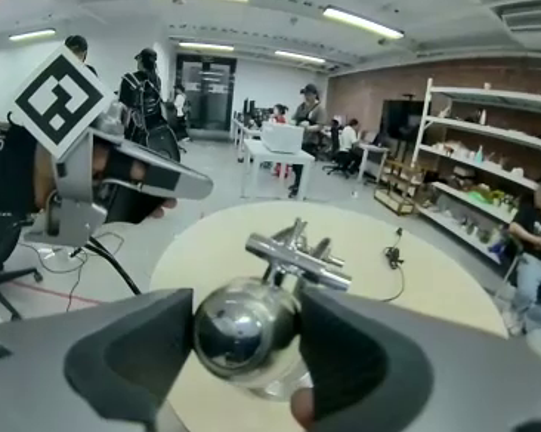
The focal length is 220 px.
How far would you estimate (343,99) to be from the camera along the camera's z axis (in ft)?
17.43

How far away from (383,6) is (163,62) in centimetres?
427.0

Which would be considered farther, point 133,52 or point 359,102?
point 359,102

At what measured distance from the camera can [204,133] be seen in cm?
503.5

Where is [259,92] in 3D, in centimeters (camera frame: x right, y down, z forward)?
(-21.7, -286.3, 469.1)

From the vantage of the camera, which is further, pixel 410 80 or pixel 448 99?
pixel 410 80

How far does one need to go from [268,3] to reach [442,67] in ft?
9.67

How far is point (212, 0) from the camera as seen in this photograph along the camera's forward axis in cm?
233.5

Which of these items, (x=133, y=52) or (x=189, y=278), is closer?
(x=189, y=278)

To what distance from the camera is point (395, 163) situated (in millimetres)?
3206

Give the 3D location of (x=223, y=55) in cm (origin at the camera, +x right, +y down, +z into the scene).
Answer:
(-102.6, -369.1, 426.4)

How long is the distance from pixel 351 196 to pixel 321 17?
2.79 meters

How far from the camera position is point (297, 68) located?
457.5 centimetres

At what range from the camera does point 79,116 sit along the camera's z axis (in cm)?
12.8

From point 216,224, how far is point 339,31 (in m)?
4.35

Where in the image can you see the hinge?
[299,258]

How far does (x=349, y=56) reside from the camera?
434.2 centimetres

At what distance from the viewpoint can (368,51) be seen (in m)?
3.88
